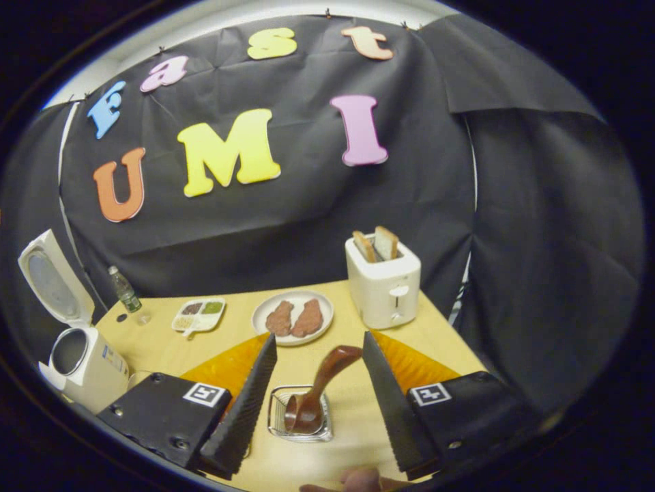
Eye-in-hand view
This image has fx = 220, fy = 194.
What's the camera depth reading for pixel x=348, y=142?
26.5 inches

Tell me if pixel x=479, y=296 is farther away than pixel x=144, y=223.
yes

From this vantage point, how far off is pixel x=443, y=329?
15.8 inches

